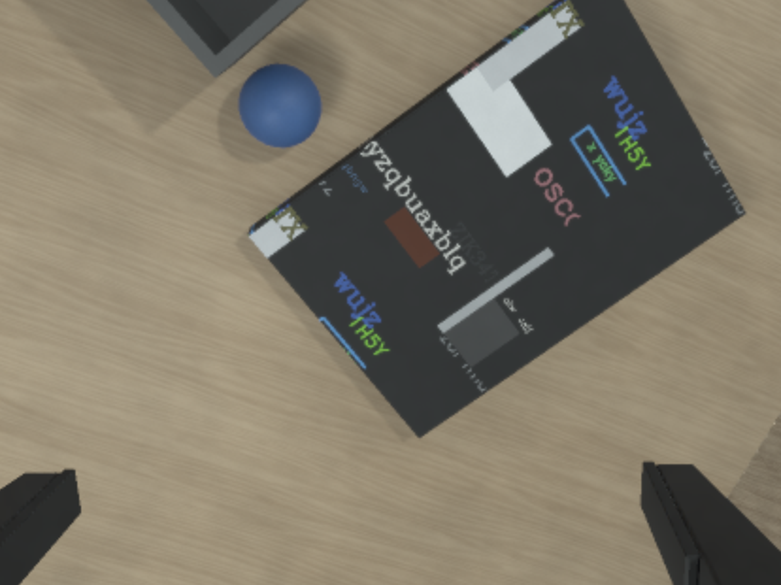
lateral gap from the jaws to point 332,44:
1.8 inches to the left
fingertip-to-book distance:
12.4 inches
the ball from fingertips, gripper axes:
2.6 inches to the left, 2.2 inches up, 10.7 inches forward
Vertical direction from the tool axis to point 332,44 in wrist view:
up
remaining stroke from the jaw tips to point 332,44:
12.2 inches
